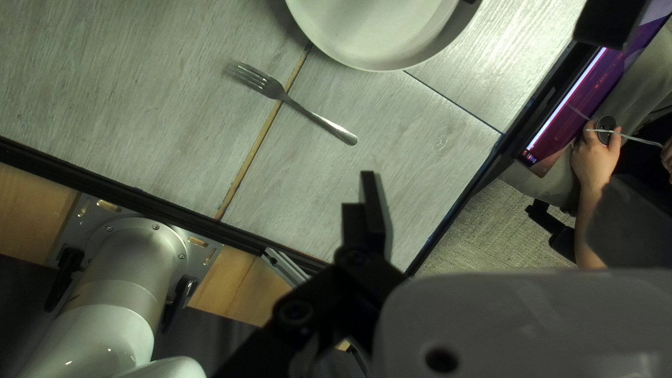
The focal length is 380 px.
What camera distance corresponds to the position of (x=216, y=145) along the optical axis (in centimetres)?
47.9

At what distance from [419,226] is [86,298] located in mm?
441

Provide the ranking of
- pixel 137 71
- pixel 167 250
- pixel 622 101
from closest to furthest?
pixel 137 71, pixel 167 250, pixel 622 101

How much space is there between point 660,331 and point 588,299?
1.2 cm

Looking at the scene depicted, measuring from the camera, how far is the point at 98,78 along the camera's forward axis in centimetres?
42.2

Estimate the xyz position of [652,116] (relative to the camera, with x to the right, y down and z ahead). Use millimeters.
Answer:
(764, -171, 899)

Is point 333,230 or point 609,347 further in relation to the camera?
point 333,230

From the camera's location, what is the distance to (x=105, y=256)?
1.458 feet

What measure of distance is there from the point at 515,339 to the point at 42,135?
0.527 meters

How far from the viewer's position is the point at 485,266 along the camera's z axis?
5.467 ft

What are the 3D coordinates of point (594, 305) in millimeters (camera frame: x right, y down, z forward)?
(50, 23, 73)

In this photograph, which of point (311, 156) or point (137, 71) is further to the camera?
point (311, 156)

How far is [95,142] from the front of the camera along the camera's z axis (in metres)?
0.449

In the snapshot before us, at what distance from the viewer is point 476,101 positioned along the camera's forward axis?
0.522 m

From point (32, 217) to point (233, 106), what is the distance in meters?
0.288

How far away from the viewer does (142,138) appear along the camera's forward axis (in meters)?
0.458

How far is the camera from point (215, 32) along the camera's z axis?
1.399ft

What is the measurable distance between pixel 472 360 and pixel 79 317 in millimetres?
396

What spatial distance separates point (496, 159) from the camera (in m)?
0.565

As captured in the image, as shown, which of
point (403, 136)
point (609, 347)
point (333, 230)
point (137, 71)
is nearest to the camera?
point (609, 347)

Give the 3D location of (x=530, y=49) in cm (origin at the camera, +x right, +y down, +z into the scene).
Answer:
(26.5, -18.7, 50.6)

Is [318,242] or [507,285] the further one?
[318,242]

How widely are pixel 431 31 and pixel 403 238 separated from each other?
0.990 feet
